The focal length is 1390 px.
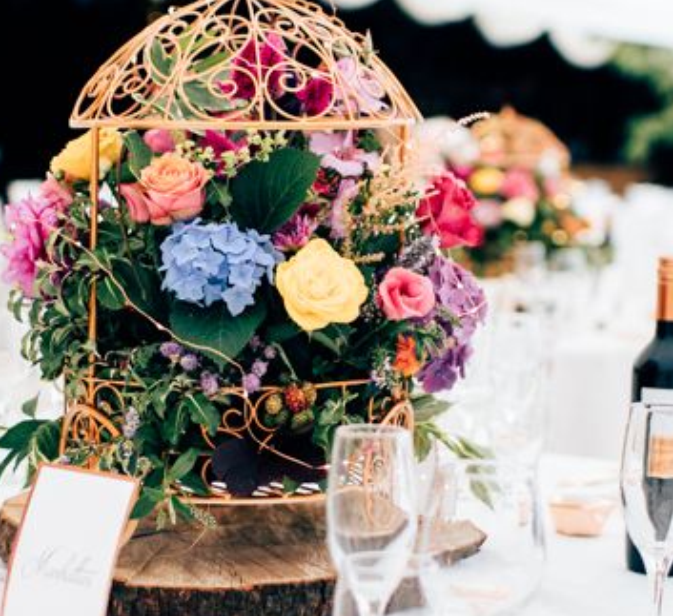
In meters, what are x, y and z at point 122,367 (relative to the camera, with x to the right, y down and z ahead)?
(-0.24, 0.07, 1.55)

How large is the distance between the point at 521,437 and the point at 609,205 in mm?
6724

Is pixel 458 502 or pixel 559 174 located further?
pixel 559 174

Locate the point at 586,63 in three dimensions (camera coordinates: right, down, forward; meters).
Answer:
(2.29, -2.24, 12.70)

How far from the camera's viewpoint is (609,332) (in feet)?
14.0

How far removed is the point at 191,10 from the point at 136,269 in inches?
13.4

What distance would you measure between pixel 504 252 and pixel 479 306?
290cm

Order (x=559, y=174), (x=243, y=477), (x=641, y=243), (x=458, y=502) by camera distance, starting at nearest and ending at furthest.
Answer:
1. (x=458, y=502)
2. (x=243, y=477)
3. (x=559, y=174)
4. (x=641, y=243)

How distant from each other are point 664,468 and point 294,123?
21.4 inches

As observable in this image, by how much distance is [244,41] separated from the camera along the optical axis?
163 cm

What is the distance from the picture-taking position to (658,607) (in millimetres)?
1325

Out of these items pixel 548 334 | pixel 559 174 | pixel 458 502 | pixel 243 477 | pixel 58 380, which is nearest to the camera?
pixel 458 502

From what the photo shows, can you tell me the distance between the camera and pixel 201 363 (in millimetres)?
1503

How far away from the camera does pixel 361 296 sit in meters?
1.47

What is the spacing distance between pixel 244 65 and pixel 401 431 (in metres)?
0.64

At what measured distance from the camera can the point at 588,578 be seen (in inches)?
67.6

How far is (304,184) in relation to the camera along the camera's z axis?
153cm

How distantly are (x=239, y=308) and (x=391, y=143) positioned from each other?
37 cm

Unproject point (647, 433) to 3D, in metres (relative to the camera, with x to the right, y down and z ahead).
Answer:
(0.30, 0.12, 1.33)

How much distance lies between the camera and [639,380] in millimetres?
1803

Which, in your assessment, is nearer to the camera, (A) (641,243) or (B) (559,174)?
(B) (559,174)

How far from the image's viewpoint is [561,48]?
498 inches
